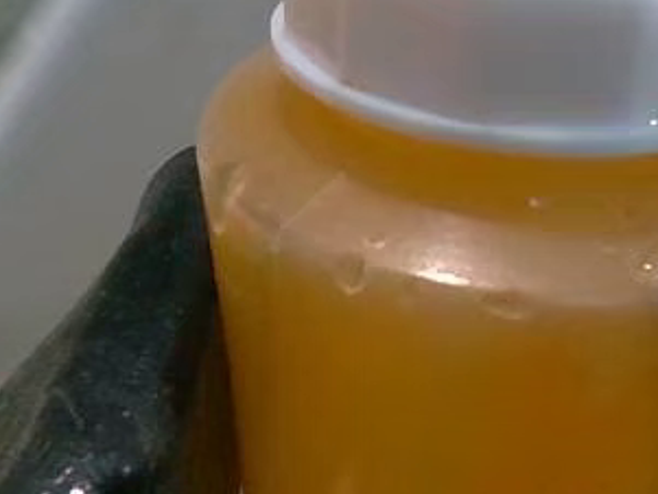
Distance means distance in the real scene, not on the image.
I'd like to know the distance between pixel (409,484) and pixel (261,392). Looks like 13 millimetres.
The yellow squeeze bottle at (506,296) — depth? The camera is 54 millimetres from the yellow squeeze bottle at (506,296).
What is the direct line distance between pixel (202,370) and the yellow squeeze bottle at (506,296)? Around 24 millimetres.
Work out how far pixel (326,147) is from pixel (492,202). It comes to 12 millimetres.
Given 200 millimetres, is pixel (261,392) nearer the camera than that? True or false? true
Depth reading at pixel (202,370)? Depth: 65 millimetres.
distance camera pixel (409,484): It's about 64 millimetres away.
